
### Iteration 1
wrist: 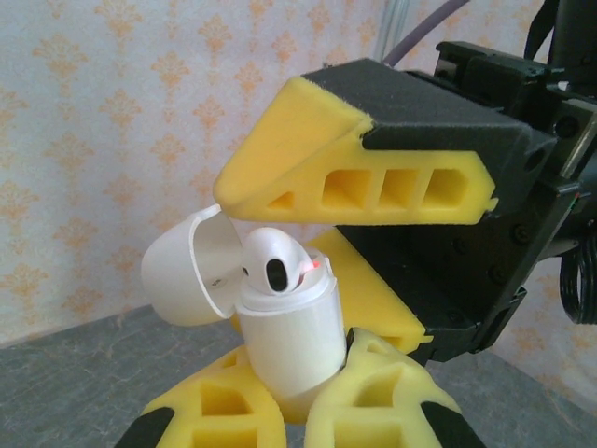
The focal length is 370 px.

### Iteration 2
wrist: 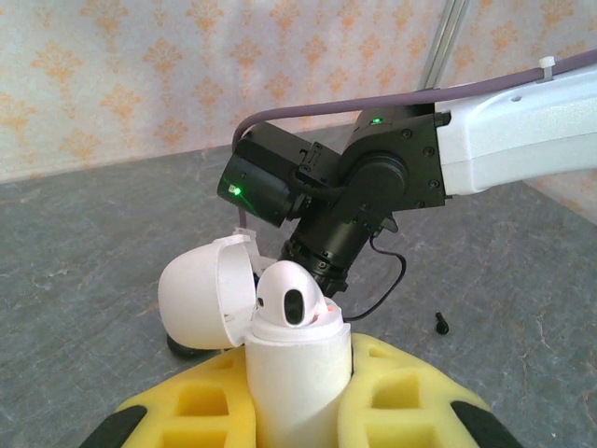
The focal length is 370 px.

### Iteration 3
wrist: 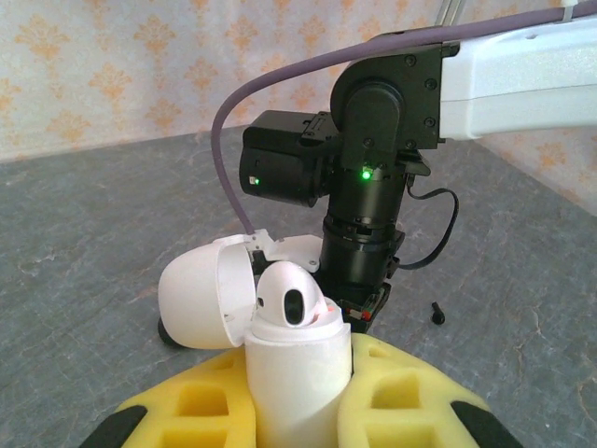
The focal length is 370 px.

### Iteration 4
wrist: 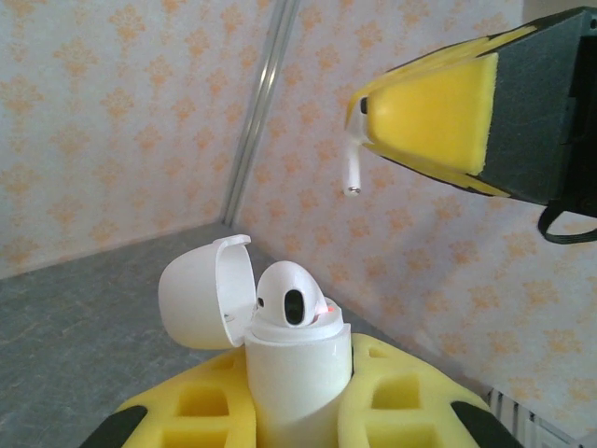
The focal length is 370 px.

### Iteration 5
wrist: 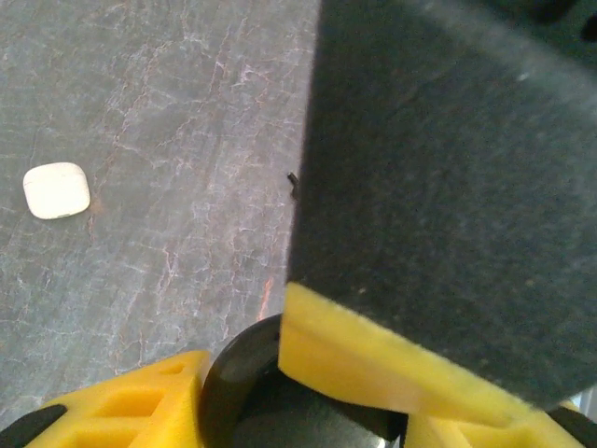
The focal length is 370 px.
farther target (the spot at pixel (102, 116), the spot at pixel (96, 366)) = The spot at pixel (102, 116).
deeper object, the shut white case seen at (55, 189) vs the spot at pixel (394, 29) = The shut white case seen at (55, 189).
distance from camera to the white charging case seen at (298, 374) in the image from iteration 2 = 6.2 cm.
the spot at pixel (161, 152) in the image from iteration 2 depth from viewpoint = 65.2 cm.
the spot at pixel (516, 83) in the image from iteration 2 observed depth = 21.2 cm.
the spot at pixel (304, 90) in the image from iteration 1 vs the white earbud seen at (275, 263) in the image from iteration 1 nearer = The white earbud seen at (275, 263) in the image from iteration 1.
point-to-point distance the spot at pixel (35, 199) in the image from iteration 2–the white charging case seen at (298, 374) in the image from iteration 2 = 59.3 cm.
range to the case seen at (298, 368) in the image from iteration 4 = 6.2 cm.
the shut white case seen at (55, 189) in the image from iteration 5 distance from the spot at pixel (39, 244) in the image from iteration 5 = 4.6 cm.
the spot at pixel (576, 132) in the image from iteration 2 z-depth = 19.6 cm.
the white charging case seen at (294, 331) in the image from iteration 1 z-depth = 6.4 cm.
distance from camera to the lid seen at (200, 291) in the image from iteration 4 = 6.4 cm.
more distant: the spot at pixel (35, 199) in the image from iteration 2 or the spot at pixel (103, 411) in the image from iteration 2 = The spot at pixel (35, 199) in the image from iteration 2.
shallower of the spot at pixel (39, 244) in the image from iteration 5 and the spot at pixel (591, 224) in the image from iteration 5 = The spot at pixel (591, 224) in the image from iteration 5.
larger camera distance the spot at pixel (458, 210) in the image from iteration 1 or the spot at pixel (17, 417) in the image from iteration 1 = The spot at pixel (17, 417) in the image from iteration 1.
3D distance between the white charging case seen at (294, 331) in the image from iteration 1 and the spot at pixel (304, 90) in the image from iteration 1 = 5.6 cm.
